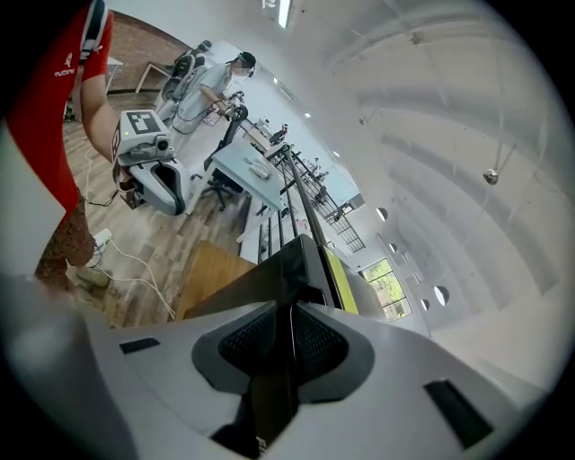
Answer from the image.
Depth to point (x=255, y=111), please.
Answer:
399.5 centimeters
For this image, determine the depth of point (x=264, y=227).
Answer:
187.5 centimeters
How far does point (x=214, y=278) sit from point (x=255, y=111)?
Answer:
591.7 centimeters
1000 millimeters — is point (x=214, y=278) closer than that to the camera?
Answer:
Yes
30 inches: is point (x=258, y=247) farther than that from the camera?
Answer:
Yes
